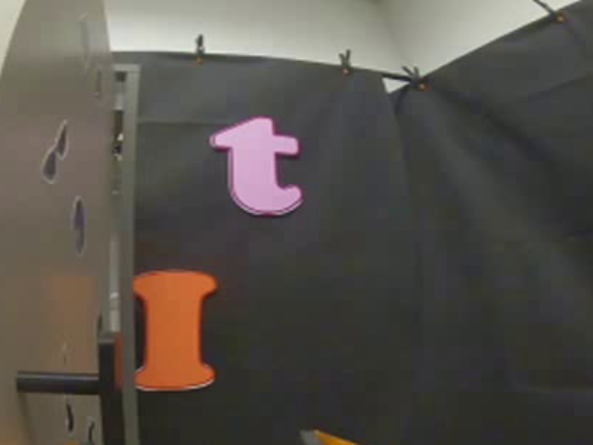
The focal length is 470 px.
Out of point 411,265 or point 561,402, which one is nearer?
point 561,402

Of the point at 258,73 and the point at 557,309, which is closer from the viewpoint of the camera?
the point at 557,309

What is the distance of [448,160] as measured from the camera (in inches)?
46.43

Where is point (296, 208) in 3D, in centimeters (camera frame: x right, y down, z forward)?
(0.1, -4.0, 112.6)

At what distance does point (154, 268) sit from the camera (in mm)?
973

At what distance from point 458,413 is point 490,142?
0.73 m

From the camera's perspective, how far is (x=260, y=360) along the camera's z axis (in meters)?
1.00

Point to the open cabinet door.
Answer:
(13, 222)

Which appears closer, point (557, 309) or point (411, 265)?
point (557, 309)

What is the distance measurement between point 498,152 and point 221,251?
2.316 ft

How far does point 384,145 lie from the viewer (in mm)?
1265

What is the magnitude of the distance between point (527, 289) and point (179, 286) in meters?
0.75

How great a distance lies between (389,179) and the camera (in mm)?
1237

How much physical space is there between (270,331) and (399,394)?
388 millimetres

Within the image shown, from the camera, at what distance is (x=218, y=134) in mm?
1104

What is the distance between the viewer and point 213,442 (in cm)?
92.7

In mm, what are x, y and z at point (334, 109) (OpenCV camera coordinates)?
(111, -348, 1250)

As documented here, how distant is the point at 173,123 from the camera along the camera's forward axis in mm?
1076
